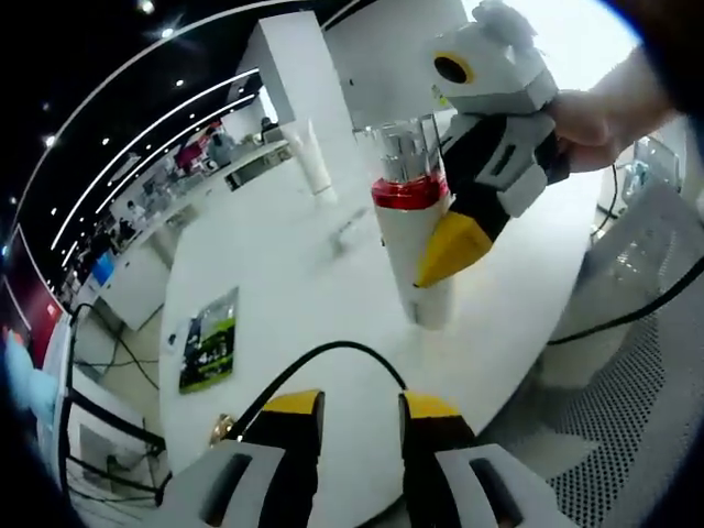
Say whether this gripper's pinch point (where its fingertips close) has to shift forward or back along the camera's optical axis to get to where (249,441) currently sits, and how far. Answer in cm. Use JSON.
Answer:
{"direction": "back", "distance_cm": 6.5}

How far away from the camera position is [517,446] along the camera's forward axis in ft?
0.370

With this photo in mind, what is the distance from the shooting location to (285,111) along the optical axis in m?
2.001

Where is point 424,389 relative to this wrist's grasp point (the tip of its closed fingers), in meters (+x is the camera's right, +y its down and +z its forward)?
(0.051, 0.032, 0.045)

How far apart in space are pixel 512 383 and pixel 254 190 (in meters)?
0.897

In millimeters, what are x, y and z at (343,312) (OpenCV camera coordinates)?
(-21, 27, 245)

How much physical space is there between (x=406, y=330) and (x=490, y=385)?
0.302 ft

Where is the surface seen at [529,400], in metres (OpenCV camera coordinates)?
(0.131, 0.090, 0.133)

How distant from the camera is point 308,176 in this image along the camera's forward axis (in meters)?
0.398

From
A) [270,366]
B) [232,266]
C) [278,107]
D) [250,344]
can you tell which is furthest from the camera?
[278,107]

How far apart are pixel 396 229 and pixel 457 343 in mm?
120

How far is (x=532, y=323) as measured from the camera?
17.4 cm

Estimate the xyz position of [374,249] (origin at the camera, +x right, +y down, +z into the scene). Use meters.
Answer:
(0.015, -0.050, 0.305)

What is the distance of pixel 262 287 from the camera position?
0.315 m

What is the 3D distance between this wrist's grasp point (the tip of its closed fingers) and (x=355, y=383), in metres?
0.072

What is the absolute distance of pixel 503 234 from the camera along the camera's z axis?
0.262m

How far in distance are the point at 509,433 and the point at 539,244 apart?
0.754 ft

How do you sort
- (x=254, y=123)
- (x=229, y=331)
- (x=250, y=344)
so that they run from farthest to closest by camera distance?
(x=254, y=123) → (x=229, y=331) → (x=250, y=344)

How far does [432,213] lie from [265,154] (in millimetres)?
2532

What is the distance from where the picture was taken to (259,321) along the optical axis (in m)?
0.270

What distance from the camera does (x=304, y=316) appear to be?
0.256 m

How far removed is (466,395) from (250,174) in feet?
10.431

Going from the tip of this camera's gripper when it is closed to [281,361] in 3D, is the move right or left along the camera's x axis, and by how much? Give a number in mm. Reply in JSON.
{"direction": "left", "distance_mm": 82}

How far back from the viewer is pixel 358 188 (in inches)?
18.15

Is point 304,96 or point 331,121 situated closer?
point 304,96

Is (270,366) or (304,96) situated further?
(304,96)
